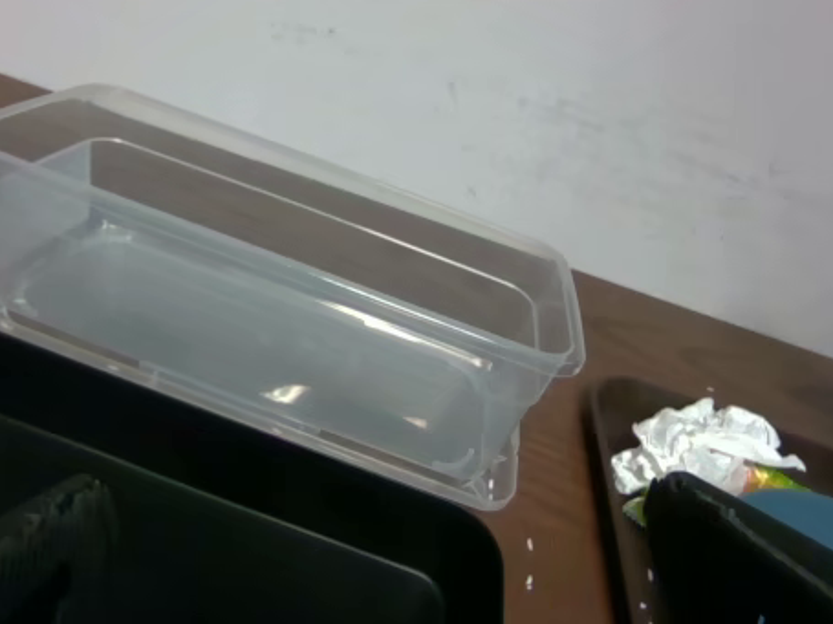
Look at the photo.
(1) gripper has to go left to reach the black tray at [270, 535]?
Solution: Yep
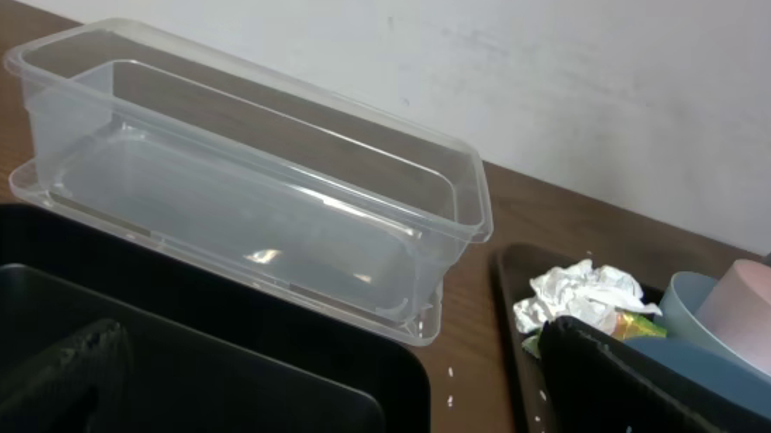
(2) gripper has to go left to reach the pink cup?
Solution: Nope
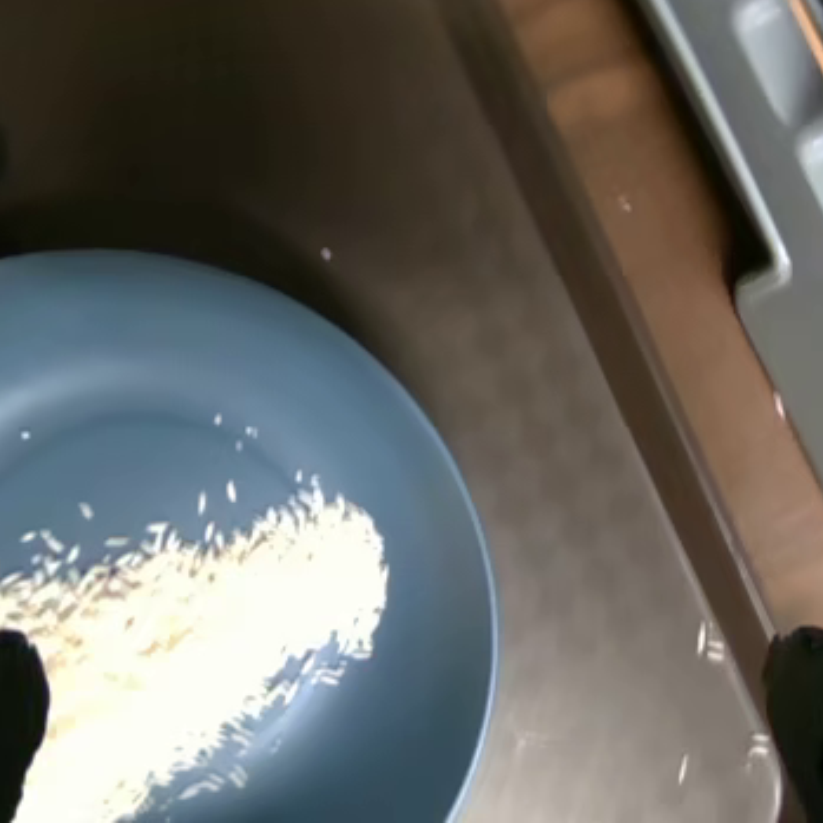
(3) gripper has to go left to reach the dark blue bowl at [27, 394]?
Solution: Yep
